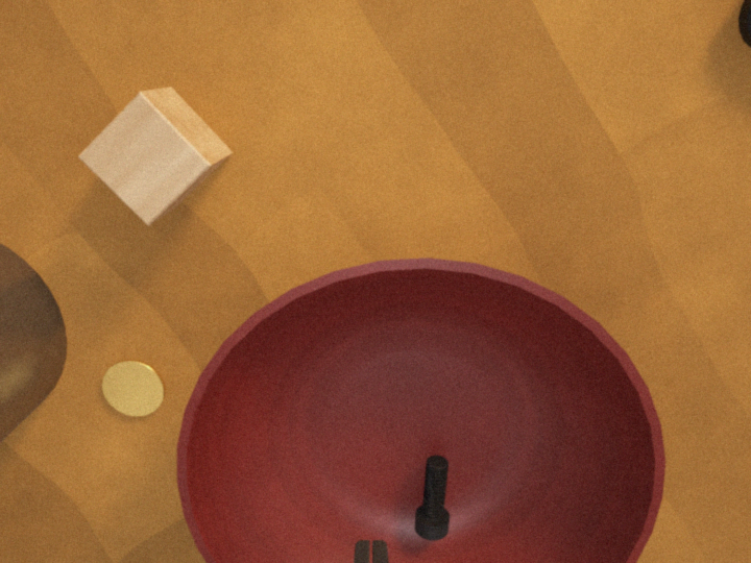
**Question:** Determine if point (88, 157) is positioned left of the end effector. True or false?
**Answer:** True

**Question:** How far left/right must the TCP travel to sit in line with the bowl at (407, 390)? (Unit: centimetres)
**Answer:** right: 1.3

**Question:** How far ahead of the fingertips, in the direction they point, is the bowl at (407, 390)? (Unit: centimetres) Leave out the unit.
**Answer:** 9.0

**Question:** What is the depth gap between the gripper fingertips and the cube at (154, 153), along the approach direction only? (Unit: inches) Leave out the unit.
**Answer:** 2.8

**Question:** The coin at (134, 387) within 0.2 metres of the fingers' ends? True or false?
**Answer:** True

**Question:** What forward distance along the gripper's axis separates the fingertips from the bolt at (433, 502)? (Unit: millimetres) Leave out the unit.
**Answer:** 78

